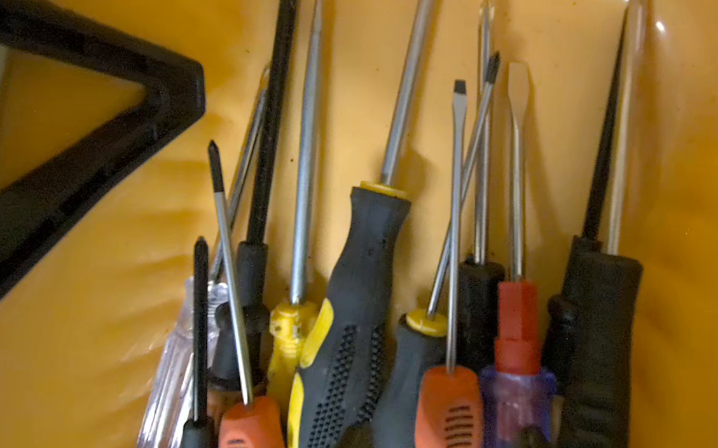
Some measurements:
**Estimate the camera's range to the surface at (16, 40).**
8.8 centimeters

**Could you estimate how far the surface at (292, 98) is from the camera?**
14.6 centimeters

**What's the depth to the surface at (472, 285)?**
12.2 centimeters

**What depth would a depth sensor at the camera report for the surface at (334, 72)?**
14.0 centimeters

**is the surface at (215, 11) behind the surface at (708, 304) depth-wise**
yep

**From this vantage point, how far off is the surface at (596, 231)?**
11.9 centimeters

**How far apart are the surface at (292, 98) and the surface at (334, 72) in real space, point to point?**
1.7 centimeters

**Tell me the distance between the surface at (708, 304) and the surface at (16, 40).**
15.0 centimeters

